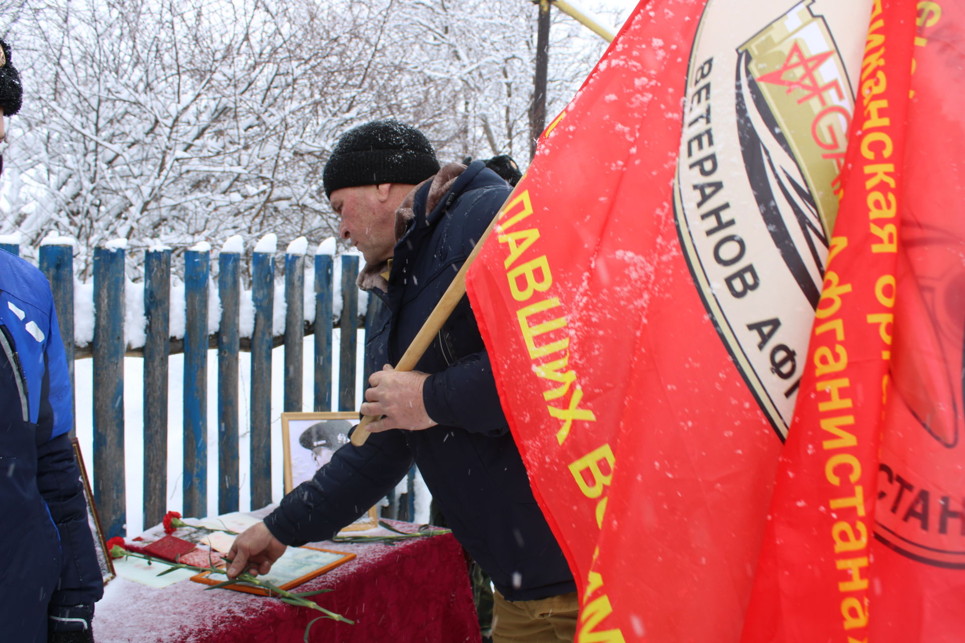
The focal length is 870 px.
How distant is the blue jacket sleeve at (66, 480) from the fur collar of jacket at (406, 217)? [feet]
2.3 feet
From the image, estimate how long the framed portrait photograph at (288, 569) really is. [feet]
1.1 feet
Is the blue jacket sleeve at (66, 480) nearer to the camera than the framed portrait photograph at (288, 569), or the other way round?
The blue jacket sleeve
